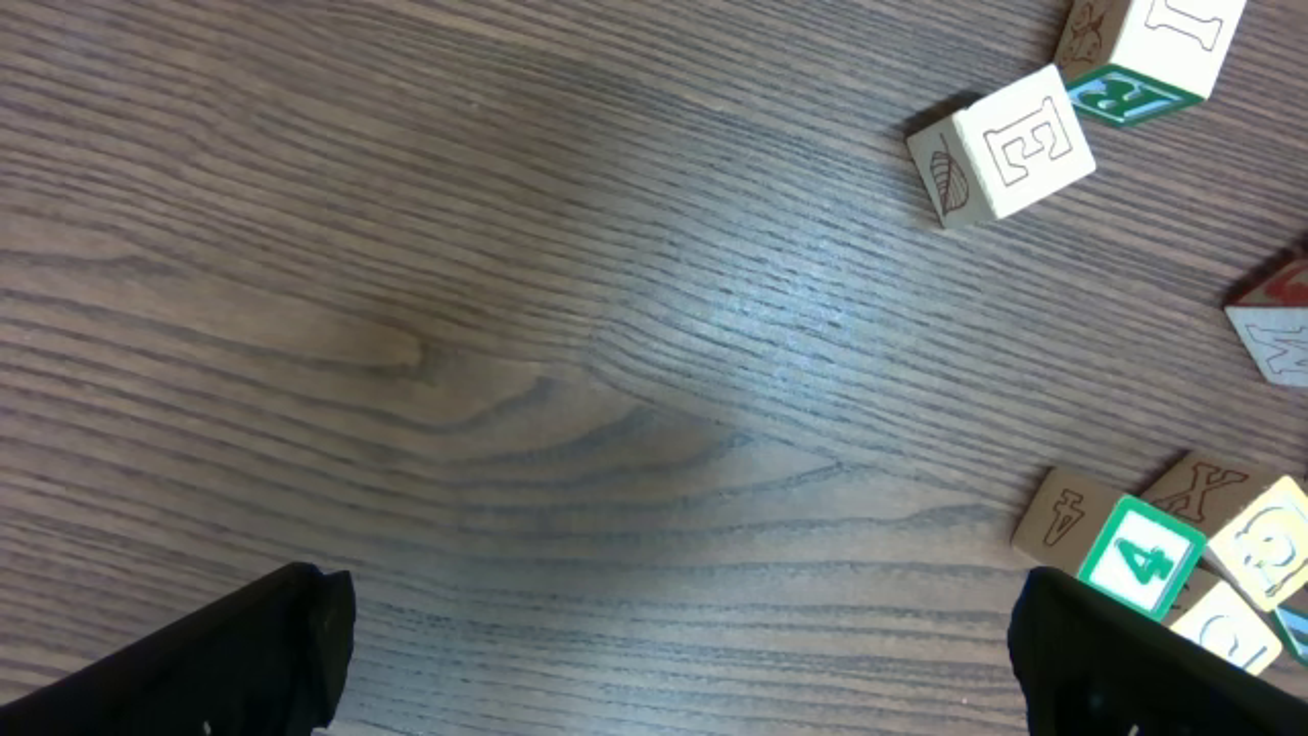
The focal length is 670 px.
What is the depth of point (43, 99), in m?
0.183
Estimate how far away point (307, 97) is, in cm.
18.7
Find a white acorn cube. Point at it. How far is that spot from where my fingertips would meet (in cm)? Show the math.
Where the fingertips would meet: at (649, 605), depth: about 9.5 cm
White acorn cube: at (1002, 154), depth: about 17.2 cm
Forward = object depth - fingertip depth = 17.2 - 9.5 = 7.7 cm
Right of the fingertips: about 9.1 cm
Down from the fingertips: about -9.0 cm
Distance = sqrt(forward^2 + right^2 + down^2) = sqrt(7.7^2 + 9.1^2 + (-9.0)^2) = 14.9 cm
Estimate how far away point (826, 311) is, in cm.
20.4
